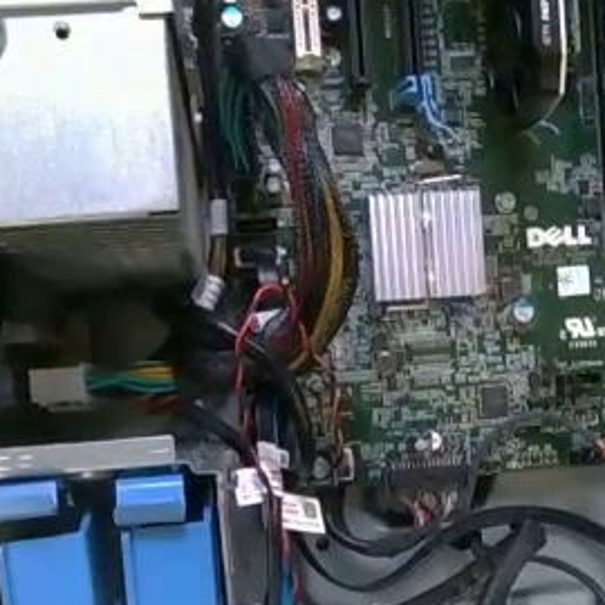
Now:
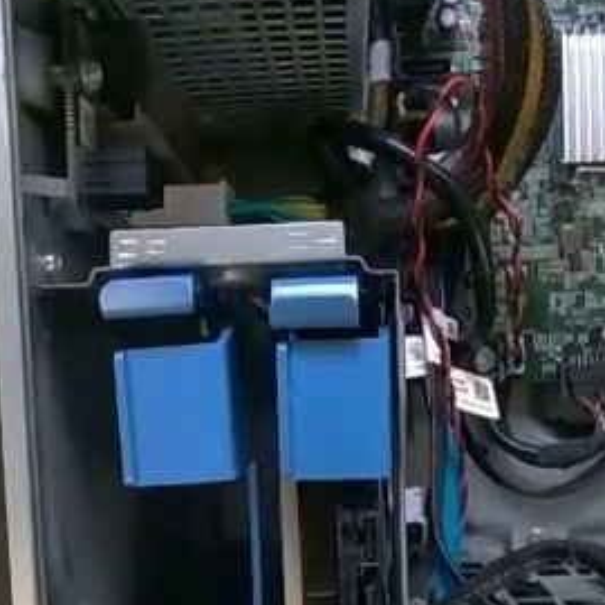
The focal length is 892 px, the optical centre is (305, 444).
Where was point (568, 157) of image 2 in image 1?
[380, 297]
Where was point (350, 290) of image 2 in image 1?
[178, 488]
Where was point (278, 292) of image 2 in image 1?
[122, 492]
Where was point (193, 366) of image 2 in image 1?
[60, 551]
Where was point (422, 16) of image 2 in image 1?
[251, 184]
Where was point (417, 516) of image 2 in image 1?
out of view
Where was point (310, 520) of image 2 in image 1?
out of view
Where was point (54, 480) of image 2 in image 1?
out of view
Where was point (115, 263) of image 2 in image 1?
out of view
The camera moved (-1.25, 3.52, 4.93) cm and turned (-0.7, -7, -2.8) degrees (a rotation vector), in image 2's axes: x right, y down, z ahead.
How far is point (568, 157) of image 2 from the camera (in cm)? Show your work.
In image 1: (380, 297)
Lens distortion: small
Corrected for the turn = (380, 297) rotated by (0.7, 7, 2.8) degrees = (499, 290)
Shift in y = 290 - 157 = 133 px
Pixels from centre = 290 - 444 = -154 px
Depth = (focal length * move down - pixels from centre * move ahead) / shift = (892 * 3.52 - (-154) * 4.93) / 133 = (3139.84 - (-759.22)) / 133 = 3899.06 / 133 = 29.3 cm
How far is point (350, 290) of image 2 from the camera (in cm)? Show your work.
In image 1: (178, 488)
Lens distortion: small
Corrected for the turn = (178, 488) rotated by (0.7, 7, 2.8) degrees = (286, 473)
Shift in y = 473 - 290 = 183 px
Pixels from centre = 473 - 444 = 29 px
Depth = (focal length * move down - pixels from centre * move ahead) / shift = (892 * 3.52 - 29 * 4.93) / 183 = (3139.84 - 142.97) / 183 = 2996.87 / 183 = 16.4 cm
